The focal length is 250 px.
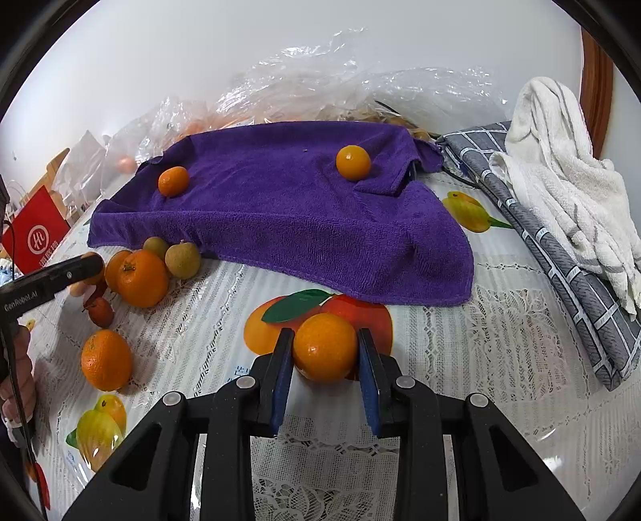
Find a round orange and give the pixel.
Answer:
(325, 347)

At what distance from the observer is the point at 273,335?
0.434 ft

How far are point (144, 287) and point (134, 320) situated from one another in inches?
1.45

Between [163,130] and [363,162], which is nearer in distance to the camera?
[363,162]

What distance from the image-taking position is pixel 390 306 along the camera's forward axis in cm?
13.8

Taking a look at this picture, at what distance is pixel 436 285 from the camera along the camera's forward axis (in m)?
0.135

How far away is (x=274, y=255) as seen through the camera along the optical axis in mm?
155

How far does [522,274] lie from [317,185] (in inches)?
7.58

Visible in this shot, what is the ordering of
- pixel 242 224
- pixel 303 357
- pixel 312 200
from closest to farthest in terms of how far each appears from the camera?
pixel 303 357
pixel 242 224
pixel 312 200

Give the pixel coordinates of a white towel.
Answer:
[561, 168]

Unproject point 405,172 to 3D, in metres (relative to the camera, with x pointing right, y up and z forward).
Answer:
(0.068, 0.085, 0.191)

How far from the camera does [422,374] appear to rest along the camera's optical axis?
0.111 meters

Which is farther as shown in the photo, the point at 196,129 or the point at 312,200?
the point at 196,129

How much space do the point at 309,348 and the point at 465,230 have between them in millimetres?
161

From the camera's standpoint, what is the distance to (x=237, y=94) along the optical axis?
0.305m

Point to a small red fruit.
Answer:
(100, 311)

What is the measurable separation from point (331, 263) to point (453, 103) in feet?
0.903

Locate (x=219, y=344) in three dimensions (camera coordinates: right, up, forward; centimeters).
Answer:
(-6.1, -4.1, 12.9)

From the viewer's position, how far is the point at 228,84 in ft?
1.085

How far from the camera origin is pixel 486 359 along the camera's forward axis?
0.111 metres
